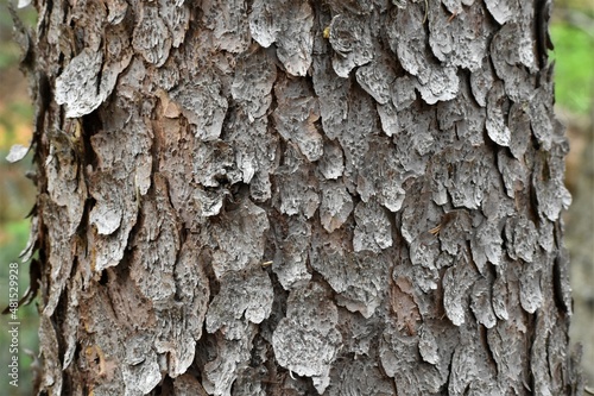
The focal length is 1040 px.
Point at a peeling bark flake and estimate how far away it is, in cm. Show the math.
Pixel: (308, 335)
Edge pixels: (308, 287), (320, 394)
Size in the image = sqrt((320 - 308)^2 + (394 - 287)^2) = 108 px
Actual size ≈ 6.5 cm
Distance = focal length * actual size / size in the image = 1040 * 6.5 / 108 = 62.6 cm
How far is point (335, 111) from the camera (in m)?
0.633
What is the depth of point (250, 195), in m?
0.630
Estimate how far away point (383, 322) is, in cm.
64.6
